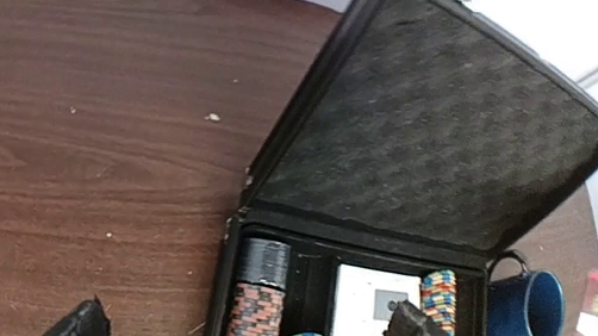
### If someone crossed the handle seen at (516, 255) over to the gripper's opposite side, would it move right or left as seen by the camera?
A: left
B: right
A

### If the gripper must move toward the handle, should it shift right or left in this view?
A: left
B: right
B

